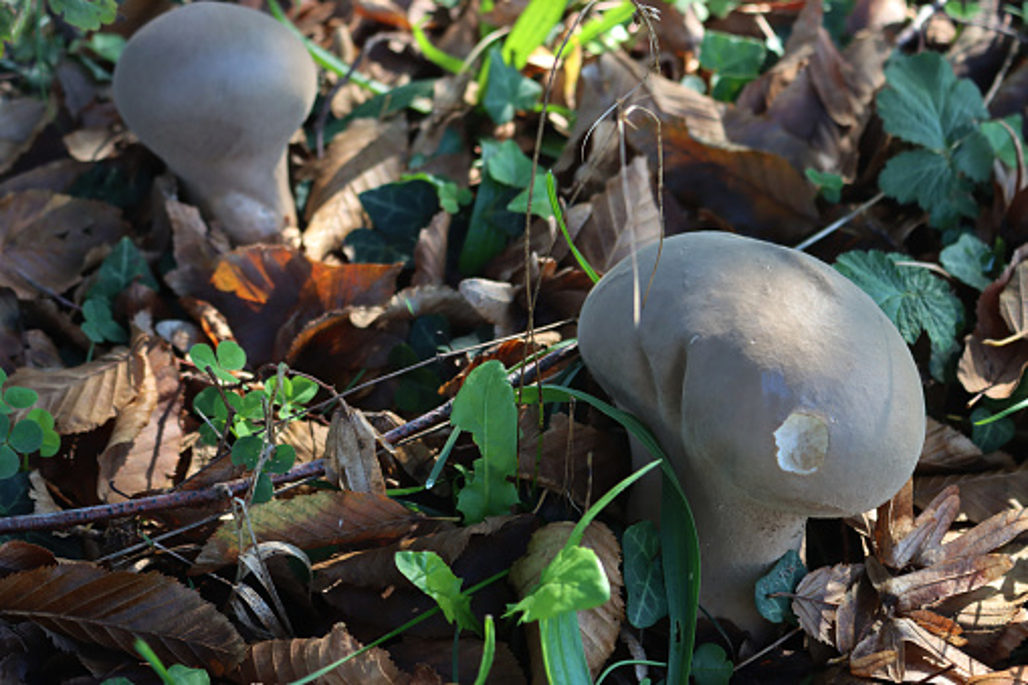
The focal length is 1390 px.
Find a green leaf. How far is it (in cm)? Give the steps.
Position in the image: (491, 441)
Edge pixels: (487, 362), (487, 516)
Size in the image = 516 − 362 = 154 px
Actual size ≈ 4.0 cm
Distance = focal length × actual size / size in the image = 1390 × 4.0 / 154 = 36.1 cm
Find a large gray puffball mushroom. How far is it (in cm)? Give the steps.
Position in the image: (756, 399)
Edge pixels: (671, 241), (820, 516)
Size in the image = √((820 − 671)² + (516 − 241)²) = 313 px
Actual size ≈ 7.3 cm
Distance = focal length × actual size / size in the image = 1390 × 7.3 / 313 = 32.4 cm
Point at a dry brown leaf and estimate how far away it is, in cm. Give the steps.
Position in the image: (312, 524)
Edge pixels: (204, 546), (421, 516)
Size in the image = √((421 − 204)² + (546 − 516)²) = 219 px
Actual size ≈ 5.6 cm
Distance = focal length × actual size / size in the image = 1390 × 5.6 / 219 = 35.5 cm
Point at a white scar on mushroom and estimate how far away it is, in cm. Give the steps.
Position in the image: (802, 443)
Edge pixels: (798, 473), (806, 413)
Size in the image = √((806 − 798)² + (473 − 413)²) = 61 px
Actual size ≈ 1.4 cm
Distance = focal length × actual size / size in the image = 1390 × 1.4 / 61 = 31.9 cm
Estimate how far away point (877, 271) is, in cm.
42.4
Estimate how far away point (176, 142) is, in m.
0.46
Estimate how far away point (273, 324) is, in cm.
45.3
